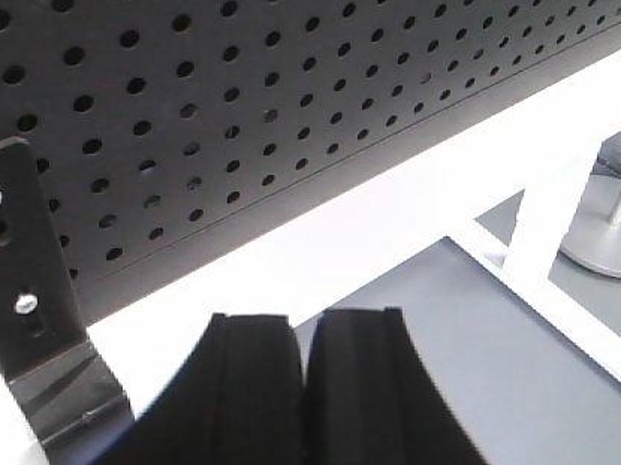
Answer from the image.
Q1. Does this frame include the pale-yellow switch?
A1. no

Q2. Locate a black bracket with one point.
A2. x=12, y=274

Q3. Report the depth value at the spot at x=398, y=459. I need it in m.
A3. 0.079 meters

